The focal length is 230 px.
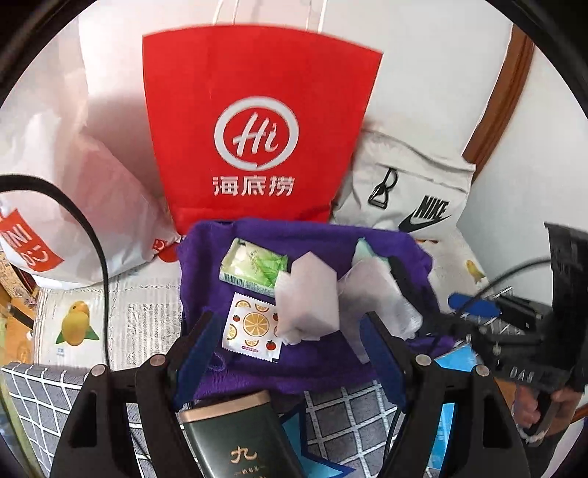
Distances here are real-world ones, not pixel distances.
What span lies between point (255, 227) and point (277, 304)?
0.363 feet

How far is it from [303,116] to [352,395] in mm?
304

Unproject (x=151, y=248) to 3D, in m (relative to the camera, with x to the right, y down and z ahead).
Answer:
(-0.188, -0.009, 0.265)

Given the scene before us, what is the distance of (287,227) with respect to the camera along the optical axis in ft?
0.999

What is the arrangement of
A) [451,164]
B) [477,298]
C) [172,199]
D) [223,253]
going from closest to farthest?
[477,298] < [172,199] < [223,253] < [451,164]

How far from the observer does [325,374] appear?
21.5 cm

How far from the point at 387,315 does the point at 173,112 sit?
321 mm

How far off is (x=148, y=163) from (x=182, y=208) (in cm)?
13.8

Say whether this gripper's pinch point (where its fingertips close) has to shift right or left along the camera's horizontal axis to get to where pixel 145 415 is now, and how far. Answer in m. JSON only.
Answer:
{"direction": "left", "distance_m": 0.042}

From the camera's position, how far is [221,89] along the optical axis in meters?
0.156

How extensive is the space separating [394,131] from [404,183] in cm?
8.3

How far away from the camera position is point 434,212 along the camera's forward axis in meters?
0.338

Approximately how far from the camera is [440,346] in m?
0.231

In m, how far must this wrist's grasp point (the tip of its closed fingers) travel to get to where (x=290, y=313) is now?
0.094

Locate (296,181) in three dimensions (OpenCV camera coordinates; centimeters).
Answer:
(0.7, -8.9, 25.9)

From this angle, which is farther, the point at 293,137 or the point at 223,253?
the point at 223,253

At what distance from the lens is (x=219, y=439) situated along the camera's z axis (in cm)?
12.5

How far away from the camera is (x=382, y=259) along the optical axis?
1.085ft

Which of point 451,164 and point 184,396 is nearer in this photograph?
point 184,396

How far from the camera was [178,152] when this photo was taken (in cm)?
20.1

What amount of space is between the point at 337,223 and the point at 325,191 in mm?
99

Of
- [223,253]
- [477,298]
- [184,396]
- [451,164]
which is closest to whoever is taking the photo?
[184,396]

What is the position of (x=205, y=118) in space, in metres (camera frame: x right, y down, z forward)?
(-0.081, -0.131, 0.177)

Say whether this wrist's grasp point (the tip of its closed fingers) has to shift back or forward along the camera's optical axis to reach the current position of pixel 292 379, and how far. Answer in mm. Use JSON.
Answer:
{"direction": "forward", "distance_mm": 59}

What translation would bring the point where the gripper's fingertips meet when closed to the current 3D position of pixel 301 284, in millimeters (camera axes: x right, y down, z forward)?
(12, -5, 102)

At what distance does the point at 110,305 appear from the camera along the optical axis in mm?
219
